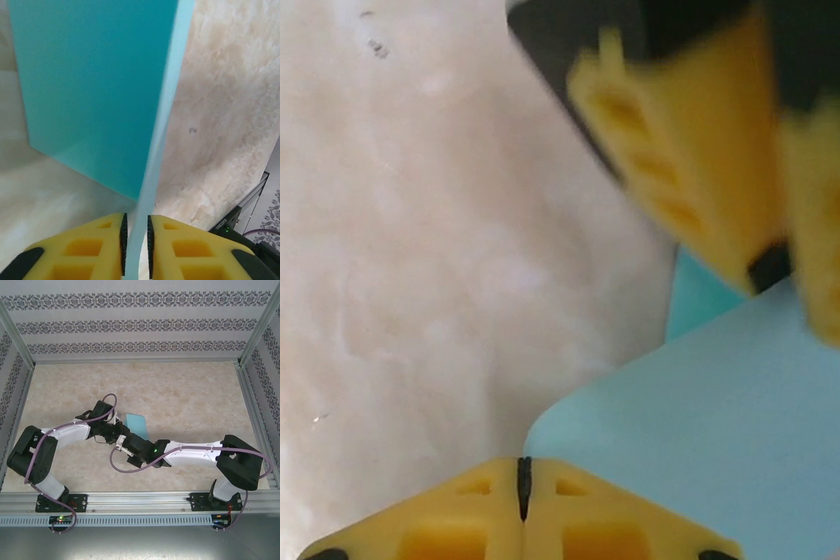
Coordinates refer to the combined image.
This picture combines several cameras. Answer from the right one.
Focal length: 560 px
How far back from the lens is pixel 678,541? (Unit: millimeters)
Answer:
67 millimeters
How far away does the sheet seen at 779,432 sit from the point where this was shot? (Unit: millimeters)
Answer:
158 millimeters
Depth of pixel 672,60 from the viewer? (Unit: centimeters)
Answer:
6.3 centimeters
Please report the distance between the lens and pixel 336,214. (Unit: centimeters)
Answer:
13.5 centimeters
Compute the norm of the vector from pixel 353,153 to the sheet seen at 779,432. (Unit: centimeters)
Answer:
13.6 centimeters
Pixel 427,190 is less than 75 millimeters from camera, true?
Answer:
No
